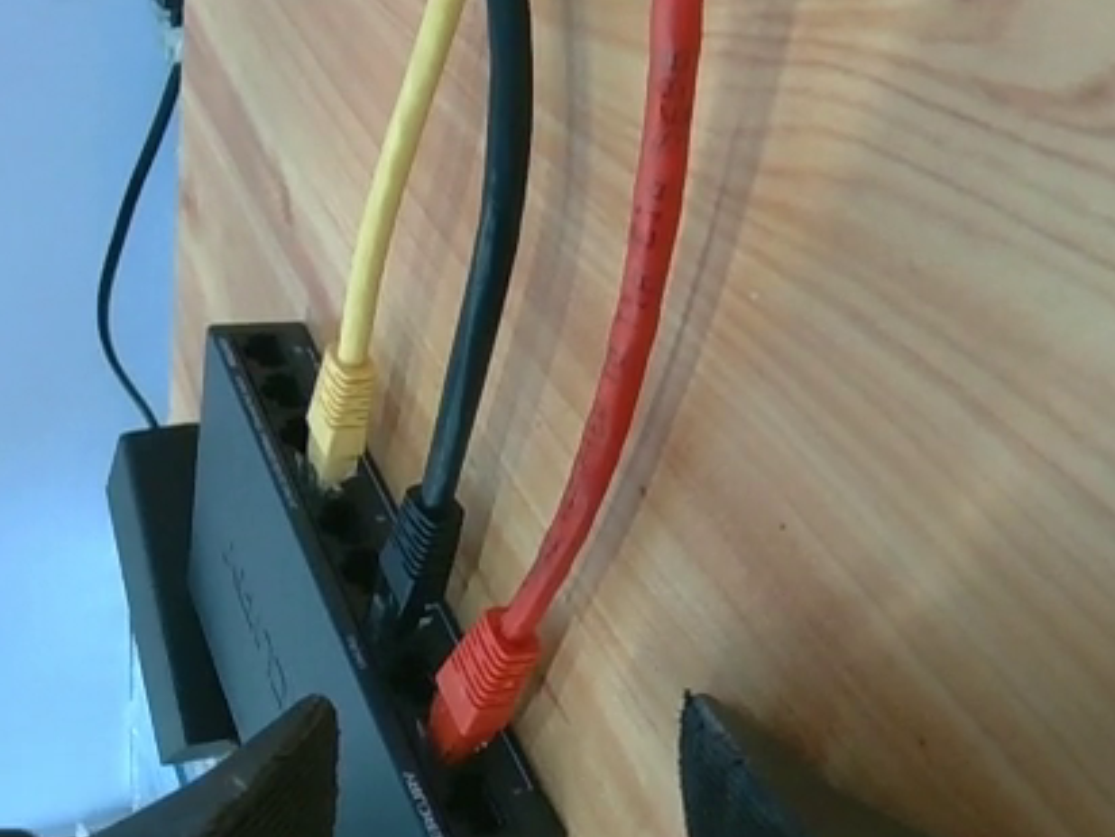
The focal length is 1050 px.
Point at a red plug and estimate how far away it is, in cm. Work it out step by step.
Position in the image: (480, 683)
Edge pixels: (444, 664), (513, 711)
Span in pixels = √((513 - 444)² + (711 - 664)²) = 83 px
True span ≈ 1.5 cm
Distance = focal length × true span / span in pixels = 1050 × 1.5 / 83 = 19.0 cm
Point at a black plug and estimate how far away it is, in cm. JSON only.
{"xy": [418, 553], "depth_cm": 19.3}
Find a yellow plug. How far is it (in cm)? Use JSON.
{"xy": [342, 407], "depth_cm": 21.6}
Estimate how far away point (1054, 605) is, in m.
0.10
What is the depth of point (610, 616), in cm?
16.8
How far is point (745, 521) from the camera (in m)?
0.14
